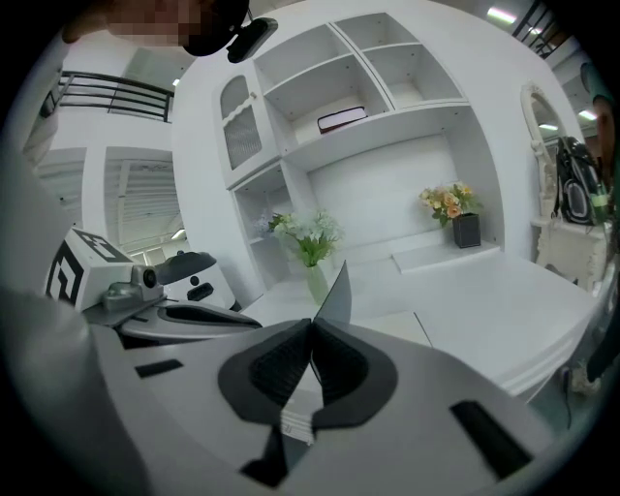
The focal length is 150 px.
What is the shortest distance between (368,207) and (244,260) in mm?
873

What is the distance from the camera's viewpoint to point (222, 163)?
0.555 metres

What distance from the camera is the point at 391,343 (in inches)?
2.53

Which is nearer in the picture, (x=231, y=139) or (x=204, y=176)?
(x=231, y=139)

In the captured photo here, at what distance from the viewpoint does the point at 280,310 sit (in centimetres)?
47.6

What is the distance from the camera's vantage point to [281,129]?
1.701ft

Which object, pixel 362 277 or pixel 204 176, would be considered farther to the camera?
pixel 204 176

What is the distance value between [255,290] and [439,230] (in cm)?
118.7

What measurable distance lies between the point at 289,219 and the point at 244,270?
2.839 feet

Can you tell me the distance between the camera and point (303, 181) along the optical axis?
0.615m

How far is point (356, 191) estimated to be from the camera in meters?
0.650

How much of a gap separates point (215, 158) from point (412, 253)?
1393mm

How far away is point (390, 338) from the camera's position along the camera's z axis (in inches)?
2.77

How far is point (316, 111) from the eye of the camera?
23.42 inches

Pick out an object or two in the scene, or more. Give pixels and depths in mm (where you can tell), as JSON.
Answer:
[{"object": "book", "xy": [342, 118], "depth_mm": 368}, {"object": "small flower pot", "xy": [463, 228]}, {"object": "cover", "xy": [335, 290]}]

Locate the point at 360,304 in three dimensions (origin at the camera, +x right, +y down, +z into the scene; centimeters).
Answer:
(13.4, 15.9, 38.4)

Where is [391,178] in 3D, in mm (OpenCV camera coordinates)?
(357, -314, 582)

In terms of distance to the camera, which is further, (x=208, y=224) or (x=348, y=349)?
(x=208, y=224)
